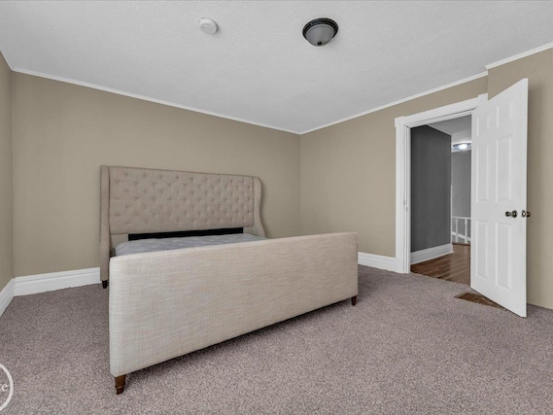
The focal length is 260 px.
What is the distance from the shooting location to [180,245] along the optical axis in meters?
2.81

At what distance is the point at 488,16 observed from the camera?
1.99 meters

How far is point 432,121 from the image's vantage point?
334 cm

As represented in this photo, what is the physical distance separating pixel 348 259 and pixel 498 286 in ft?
4.81

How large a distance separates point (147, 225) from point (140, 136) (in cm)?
117

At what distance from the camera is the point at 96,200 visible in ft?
9.99

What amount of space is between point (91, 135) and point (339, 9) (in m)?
2.93

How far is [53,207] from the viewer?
280cm

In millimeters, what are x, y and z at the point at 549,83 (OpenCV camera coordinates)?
(2414, -1102, 2396)

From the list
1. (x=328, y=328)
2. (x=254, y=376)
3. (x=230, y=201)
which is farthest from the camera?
(x=230, y=201)

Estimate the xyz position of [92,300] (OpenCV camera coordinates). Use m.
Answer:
(-1.81, 0.92, 2.51)

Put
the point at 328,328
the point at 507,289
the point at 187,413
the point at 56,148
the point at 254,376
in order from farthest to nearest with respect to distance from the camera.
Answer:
the point at 56,148 → the point at 507,289 → the point at 328,328 → the point at 254,376 → the point at 187,413

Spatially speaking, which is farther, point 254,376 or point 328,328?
point 328,328

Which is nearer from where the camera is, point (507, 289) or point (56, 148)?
point (507, 289)

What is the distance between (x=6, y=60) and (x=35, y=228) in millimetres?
1674

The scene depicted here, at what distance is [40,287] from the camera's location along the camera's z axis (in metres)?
2.71

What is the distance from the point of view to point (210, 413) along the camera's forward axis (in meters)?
1.18

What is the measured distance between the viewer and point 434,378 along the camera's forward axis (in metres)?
1.44

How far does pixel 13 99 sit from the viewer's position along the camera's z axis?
2.60 meters

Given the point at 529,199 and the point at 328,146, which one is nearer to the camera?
the point at 529,199

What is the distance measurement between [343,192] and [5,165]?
4.14m

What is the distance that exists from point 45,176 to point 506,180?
4.59m

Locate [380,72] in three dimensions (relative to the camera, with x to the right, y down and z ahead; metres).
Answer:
(1.10, -1.43, 2.81)
